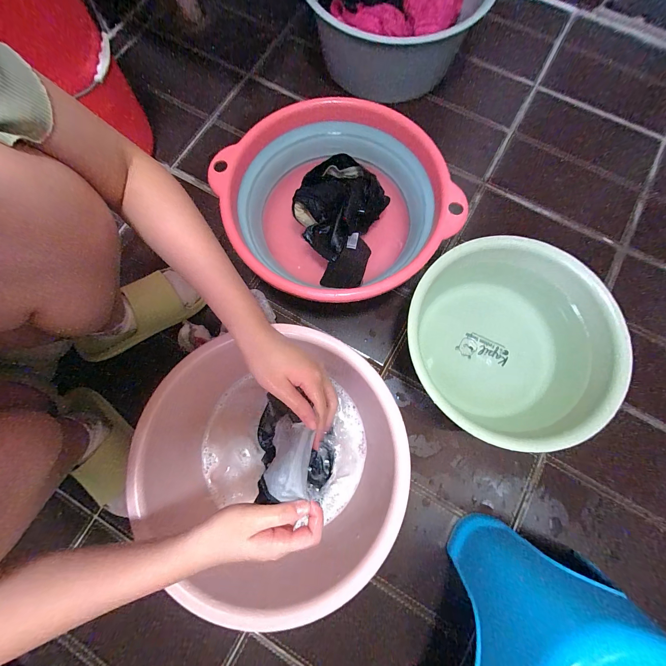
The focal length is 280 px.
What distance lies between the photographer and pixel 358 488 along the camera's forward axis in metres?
0.46

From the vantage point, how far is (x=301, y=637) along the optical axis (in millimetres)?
433

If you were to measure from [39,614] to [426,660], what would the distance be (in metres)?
0.48

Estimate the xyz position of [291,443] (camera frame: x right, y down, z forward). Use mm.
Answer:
(-43, 114, 294)

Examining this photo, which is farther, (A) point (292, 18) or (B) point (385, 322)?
(A) point (292, 18)

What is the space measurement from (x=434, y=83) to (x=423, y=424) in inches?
29.69

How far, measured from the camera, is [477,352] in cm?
49.9

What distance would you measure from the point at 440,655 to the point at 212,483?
417 millimetres

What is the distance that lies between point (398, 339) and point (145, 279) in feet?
1.54

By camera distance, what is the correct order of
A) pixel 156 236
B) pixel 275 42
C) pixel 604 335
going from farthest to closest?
pixel 275 42, pixel 604 335, pixel 156 236

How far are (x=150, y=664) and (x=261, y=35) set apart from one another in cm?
128.6

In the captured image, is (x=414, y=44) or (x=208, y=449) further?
(x=414, y=44)

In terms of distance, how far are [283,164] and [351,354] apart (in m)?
0.38

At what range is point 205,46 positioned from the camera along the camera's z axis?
74.2 centimetres

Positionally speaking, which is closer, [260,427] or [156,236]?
[156,236]

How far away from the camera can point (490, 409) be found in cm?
47.3

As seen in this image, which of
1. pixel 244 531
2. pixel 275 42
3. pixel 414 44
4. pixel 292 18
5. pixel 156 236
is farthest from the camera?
pixel 275 42

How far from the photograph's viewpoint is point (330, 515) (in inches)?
17.66

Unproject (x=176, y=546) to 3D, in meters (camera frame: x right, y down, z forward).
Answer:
(-0.140, 0.191, 0.254)

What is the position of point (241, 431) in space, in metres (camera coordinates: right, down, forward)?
(-0.154, 0.167, 0.481)

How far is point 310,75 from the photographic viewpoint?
729 millimetres

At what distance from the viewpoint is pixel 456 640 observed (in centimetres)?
41.7

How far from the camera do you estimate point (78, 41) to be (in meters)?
0.43
